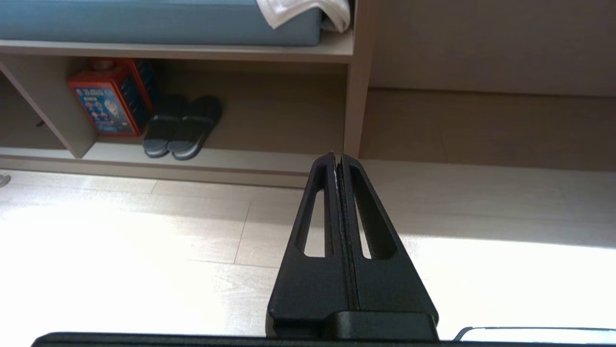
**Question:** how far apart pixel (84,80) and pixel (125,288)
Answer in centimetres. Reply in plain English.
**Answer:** The distance is about 57.7 centimeters.

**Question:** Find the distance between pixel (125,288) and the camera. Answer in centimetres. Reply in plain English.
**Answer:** Its depth is about 75.6 centimeters.

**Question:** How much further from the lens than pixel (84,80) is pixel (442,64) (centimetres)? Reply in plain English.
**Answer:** By about 28.3 centimeters.

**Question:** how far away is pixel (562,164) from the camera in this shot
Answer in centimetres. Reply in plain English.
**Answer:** Maybe 96.9 centimeters.

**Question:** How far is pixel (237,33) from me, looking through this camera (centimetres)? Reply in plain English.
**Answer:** About 62.2 centimeters from the camera.

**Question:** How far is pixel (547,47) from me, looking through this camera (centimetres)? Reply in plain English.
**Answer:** Looks like 105.5 centimeters.

